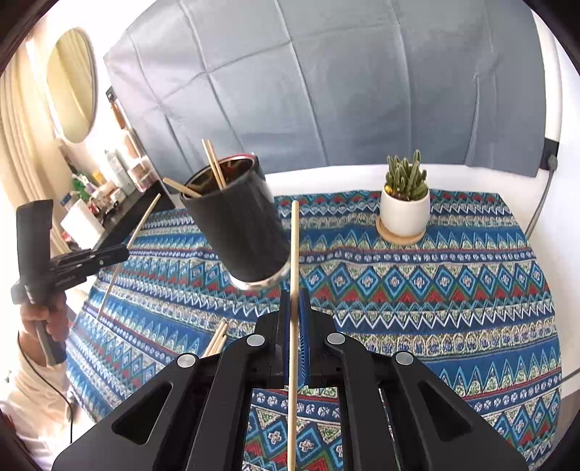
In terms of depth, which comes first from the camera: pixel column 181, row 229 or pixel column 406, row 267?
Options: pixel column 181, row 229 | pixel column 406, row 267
pixel column 406, row 267
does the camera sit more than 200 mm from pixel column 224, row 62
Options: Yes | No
Yes
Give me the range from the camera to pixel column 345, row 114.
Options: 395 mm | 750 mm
395 mm
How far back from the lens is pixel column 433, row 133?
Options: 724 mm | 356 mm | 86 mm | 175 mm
356 mm
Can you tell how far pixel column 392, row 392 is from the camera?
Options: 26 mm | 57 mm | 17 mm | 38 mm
57 mm
